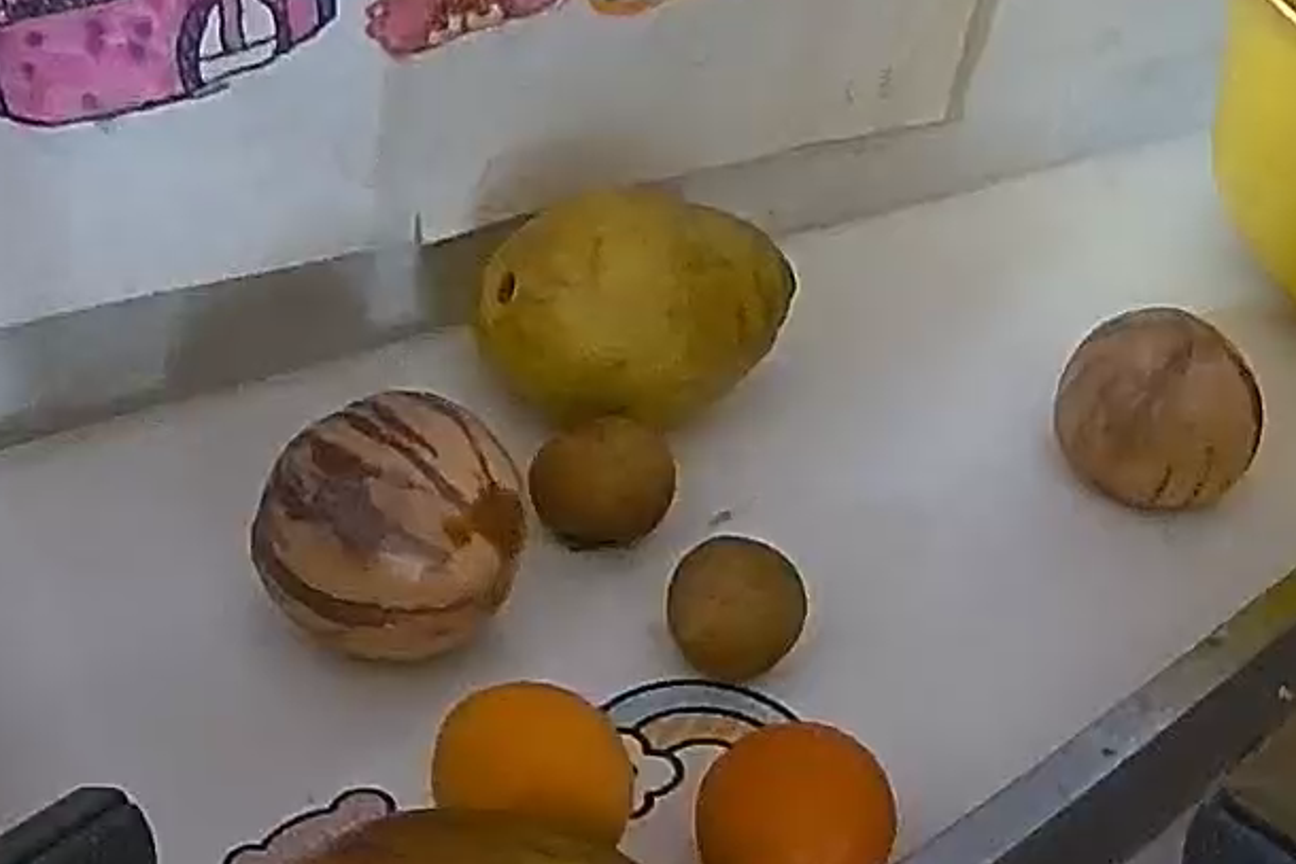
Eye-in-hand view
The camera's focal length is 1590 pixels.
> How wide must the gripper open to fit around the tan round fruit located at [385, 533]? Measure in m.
About 0.05 metres
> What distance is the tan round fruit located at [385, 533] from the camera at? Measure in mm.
About 271 millimetres
